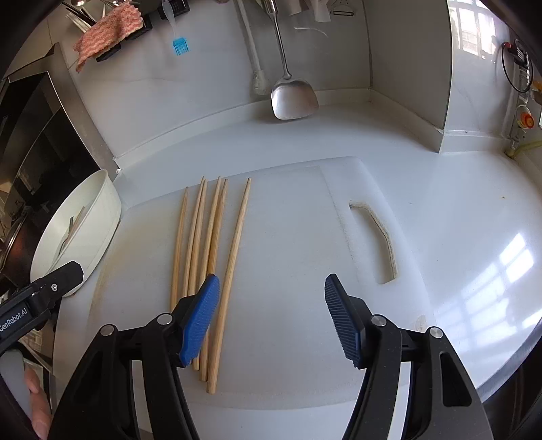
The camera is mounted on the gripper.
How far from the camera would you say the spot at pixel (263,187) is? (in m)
0.257 metres

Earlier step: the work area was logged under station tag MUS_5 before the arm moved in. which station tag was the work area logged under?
Station tag MUS_5

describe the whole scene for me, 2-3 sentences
A shiny white kitchen counter has a pale mat on it, with a group of thin wooden sticks laid roughly side by side and a small curved tan piece off to the right. A white bowl sits at the left edge, and a metal spatula and a pink cloth hang by the tiled wall behind. Black gripper fingers reach in from the bottom of the frame.

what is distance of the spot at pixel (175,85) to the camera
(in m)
0.368 metres

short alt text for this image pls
Wooden sticks on a kitchen counter mat

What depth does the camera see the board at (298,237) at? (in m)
0.201 metres

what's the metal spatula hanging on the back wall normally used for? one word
Cooking

